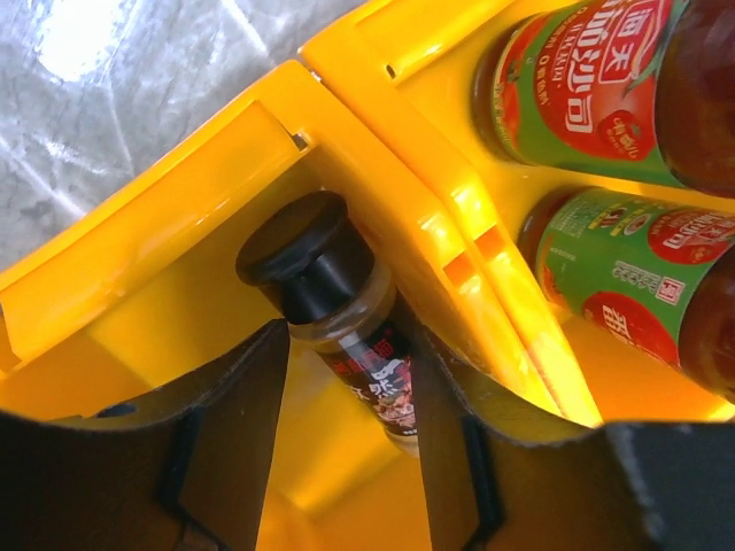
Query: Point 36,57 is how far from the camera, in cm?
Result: 12.7 cm
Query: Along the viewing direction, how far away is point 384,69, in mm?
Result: 112 mm
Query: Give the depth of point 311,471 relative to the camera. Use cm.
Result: 20.7 cm
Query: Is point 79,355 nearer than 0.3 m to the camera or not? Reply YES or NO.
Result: YES
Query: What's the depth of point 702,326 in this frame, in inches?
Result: 4.9 in
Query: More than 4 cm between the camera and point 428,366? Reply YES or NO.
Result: YES
